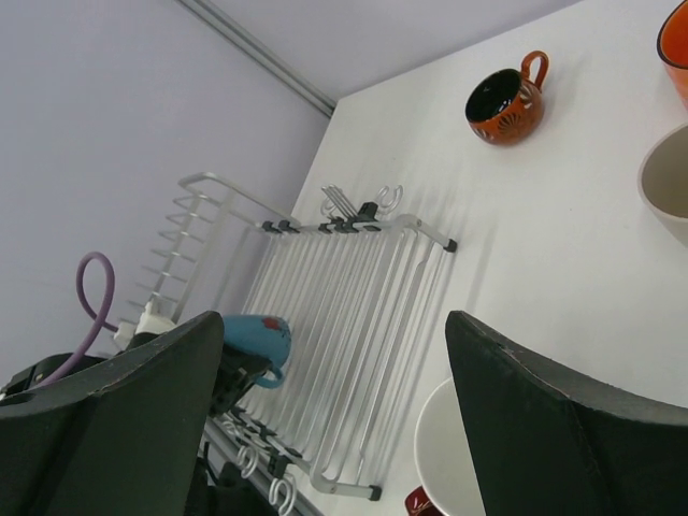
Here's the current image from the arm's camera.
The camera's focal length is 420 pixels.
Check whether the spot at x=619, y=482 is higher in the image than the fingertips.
no
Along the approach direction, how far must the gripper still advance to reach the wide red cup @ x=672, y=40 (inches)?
10.5 inches
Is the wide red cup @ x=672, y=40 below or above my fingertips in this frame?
above
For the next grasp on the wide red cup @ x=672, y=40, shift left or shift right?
right
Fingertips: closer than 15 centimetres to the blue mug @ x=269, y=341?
no
